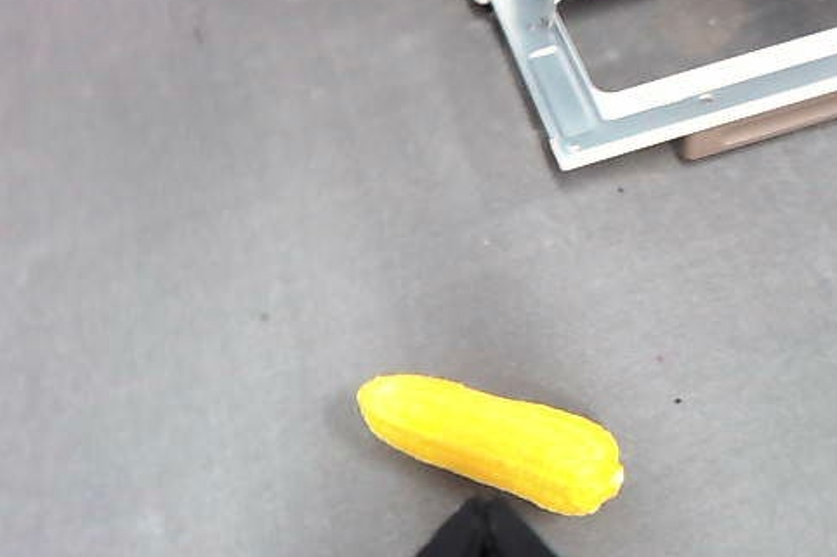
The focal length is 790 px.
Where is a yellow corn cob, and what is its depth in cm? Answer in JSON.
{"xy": [542, 453], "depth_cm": 34.6}
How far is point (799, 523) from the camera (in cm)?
36.1
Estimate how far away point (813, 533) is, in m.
0.36
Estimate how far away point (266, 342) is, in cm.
43.8
